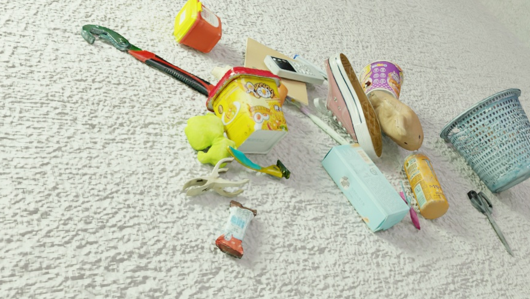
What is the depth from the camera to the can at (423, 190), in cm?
115.4
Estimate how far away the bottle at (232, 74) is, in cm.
107.1
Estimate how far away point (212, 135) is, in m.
0.89
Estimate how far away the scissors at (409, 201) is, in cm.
104.0
